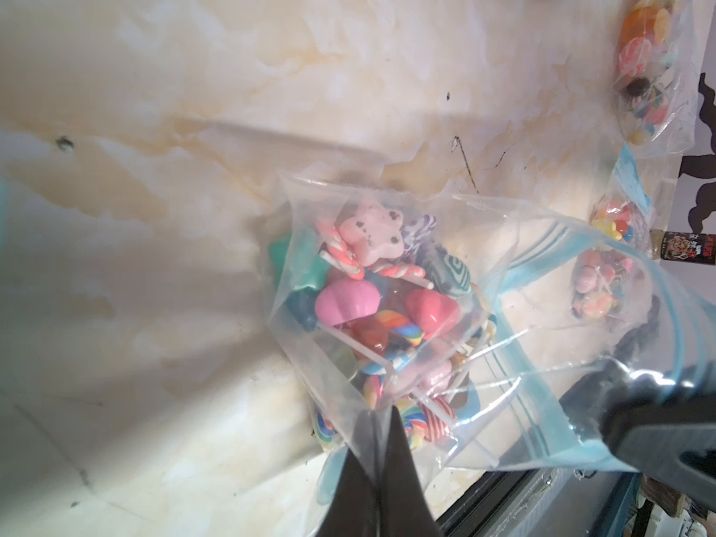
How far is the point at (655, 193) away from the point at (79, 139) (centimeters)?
55.8

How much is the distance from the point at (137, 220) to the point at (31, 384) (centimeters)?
4.5

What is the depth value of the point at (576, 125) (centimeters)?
21.5

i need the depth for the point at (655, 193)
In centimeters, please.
37.7

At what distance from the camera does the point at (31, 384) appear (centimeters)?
8.0

